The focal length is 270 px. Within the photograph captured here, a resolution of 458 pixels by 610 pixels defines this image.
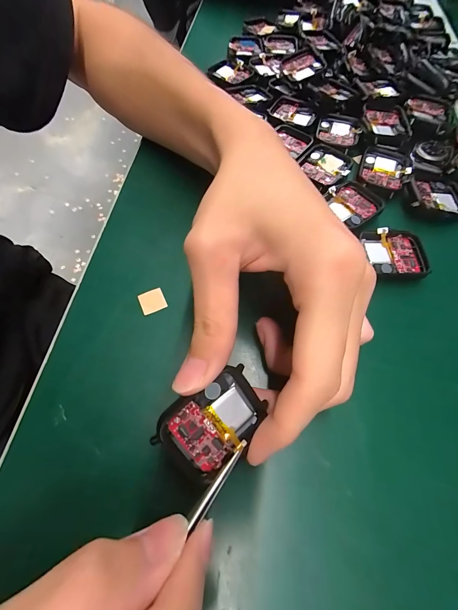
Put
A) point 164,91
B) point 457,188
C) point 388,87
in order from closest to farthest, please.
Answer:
point 164,91 < point 457,188 < point 388,87

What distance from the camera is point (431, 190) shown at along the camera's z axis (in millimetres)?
206

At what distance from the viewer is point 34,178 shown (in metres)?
1.26

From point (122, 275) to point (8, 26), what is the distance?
0.621 feet

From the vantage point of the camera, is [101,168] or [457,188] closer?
[457,188]

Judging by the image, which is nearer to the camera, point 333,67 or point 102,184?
point 333,67

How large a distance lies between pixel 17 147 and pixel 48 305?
1.50 metres

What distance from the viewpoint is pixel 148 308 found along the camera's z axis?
168mm

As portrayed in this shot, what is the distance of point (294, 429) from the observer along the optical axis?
0.11 metres

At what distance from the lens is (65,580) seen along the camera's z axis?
75 mm

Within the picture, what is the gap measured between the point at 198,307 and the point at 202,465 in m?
0.07

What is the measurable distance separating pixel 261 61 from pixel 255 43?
0.04m

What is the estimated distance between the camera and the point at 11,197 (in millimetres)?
1184

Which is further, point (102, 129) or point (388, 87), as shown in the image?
point (102, 129)

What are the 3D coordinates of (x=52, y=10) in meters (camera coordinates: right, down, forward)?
(-0.129, -0.215, 0.196)

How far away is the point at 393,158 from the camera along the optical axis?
221 mm

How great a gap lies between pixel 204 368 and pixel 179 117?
0.551 feet

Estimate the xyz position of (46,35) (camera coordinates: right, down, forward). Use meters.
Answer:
(-0.134, -0.198, 0.197)

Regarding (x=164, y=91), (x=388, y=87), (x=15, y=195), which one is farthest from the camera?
(x=15, y=195)

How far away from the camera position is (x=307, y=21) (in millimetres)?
304

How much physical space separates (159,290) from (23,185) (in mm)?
1478

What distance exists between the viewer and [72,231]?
1111 mm

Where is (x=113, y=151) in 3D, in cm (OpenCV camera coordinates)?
(-58.2, -77.4, 135.4)
